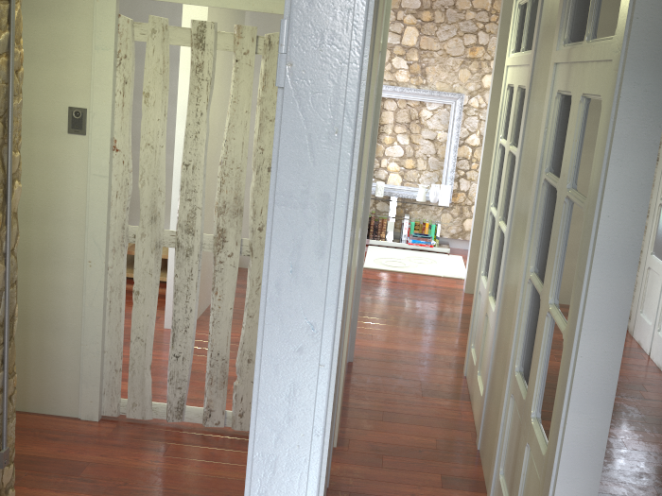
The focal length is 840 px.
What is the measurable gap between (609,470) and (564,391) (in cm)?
210

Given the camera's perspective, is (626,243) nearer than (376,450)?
Yes

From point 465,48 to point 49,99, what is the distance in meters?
6.10

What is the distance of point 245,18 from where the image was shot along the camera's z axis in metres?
7.52

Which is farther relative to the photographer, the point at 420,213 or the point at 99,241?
the point at 420,213

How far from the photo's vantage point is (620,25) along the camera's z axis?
2.42 m

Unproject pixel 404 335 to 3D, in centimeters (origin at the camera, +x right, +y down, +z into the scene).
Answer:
(56, 68, 641)

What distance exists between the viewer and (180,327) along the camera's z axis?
4424mm

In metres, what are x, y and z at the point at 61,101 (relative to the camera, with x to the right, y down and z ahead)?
(-1.32, -0.72, 4.20)

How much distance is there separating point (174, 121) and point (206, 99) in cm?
372

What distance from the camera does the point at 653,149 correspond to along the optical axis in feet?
7.86

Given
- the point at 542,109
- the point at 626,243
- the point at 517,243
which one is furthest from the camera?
the point at 517,243

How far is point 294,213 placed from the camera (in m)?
1.31

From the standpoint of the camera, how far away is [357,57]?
126cm

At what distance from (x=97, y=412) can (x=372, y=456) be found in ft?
4.81

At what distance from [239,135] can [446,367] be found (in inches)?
97.4

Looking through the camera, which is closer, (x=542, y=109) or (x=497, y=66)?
(x=542, y=109)

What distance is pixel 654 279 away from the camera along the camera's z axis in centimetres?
657

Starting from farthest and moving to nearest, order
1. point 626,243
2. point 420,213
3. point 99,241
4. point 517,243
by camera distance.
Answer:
point 420,213 → point 99,241 → point 517,243 → point 626,243

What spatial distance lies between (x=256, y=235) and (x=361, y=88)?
303 centimetres

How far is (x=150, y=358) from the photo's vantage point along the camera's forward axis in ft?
14.7

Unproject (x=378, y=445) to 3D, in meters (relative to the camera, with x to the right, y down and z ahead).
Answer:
(0.26, 1.07, 4.51)

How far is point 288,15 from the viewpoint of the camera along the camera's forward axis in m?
1.27
